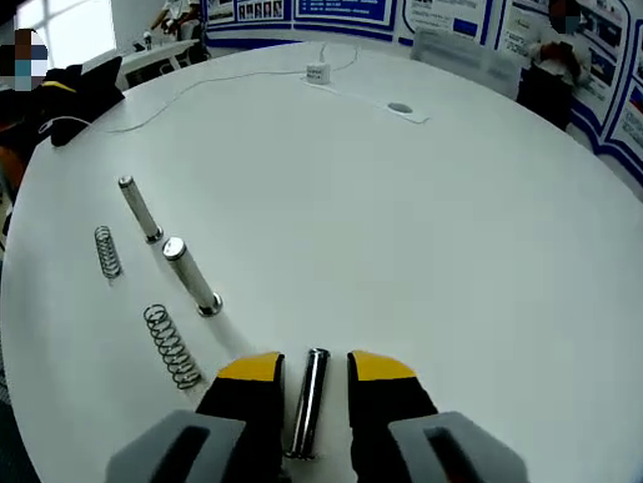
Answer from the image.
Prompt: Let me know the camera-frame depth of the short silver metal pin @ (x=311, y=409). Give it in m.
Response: approx. 0.107 m

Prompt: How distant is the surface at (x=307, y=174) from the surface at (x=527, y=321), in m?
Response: approx. 0.224 m

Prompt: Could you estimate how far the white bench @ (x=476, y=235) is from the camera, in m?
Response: approx. 0.194 m

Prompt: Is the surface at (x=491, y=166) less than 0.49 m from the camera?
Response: yes

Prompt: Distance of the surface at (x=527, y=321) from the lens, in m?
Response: approx. 0.142 m

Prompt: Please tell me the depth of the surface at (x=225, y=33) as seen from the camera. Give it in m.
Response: approx. 2.825 m

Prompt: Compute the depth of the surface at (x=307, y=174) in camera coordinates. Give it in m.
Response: approx. 0.235 m

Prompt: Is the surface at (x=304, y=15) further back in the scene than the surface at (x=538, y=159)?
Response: yes

